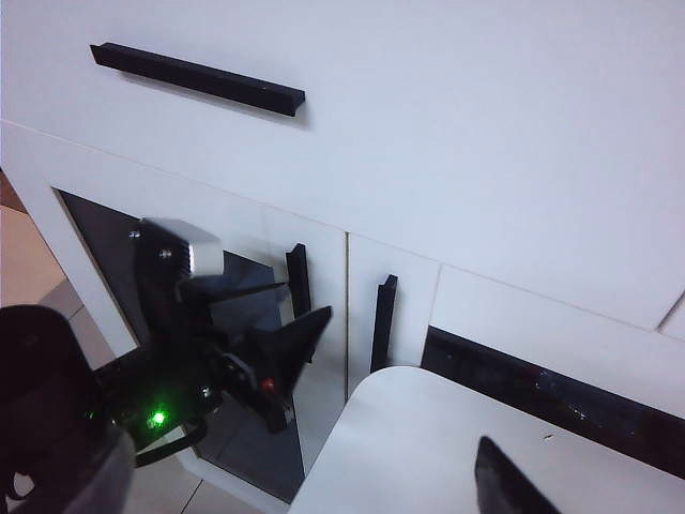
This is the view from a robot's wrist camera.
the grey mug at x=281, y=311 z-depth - not in the image
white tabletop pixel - x=428, y=450
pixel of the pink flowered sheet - pink flowered sheet not visible
